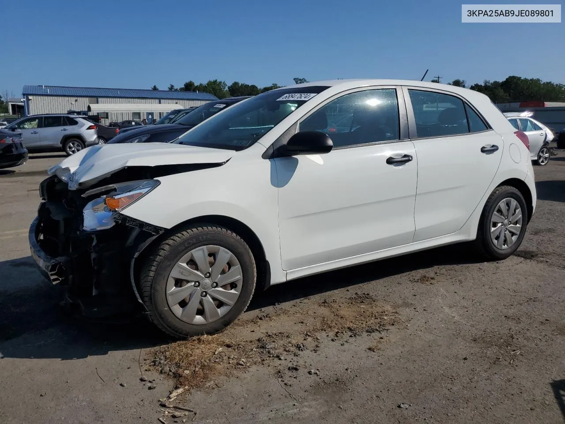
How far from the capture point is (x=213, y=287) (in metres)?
3.47

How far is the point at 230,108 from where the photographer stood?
4.92 metres

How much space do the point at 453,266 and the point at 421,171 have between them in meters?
1.34

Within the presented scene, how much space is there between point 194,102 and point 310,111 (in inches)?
2713

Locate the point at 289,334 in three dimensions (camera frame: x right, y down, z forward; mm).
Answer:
(52, 877, 3654)

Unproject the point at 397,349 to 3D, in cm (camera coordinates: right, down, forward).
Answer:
(77, 93, 344)

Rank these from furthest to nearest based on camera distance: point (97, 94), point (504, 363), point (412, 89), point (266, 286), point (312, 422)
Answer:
point (97, 94)
point (412, 89)
point (266, 286)
point (504, 363)
point (312, 422)

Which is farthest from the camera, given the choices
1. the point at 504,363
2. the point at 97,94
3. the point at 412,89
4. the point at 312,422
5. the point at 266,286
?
the point at 97,94

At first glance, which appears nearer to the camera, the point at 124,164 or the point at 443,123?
the point at 124,164

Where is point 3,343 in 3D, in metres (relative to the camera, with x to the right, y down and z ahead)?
(-1.94, 0.92, 3.56)

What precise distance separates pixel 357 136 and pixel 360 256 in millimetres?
987

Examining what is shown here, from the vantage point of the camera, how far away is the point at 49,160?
19469mm

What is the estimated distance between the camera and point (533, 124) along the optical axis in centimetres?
1523

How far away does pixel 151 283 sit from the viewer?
127 inches

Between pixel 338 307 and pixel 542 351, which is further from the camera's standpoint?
pixel 338 307

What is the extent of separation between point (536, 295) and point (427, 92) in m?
2.03

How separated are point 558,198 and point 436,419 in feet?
26.5

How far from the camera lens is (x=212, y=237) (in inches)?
134

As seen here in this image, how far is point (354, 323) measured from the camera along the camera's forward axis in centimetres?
384

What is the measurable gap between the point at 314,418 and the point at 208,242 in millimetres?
1313

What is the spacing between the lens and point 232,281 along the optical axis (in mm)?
3525

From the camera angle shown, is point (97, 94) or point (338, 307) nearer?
point (338, 307)

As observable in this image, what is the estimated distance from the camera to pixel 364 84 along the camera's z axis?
436 centimetres
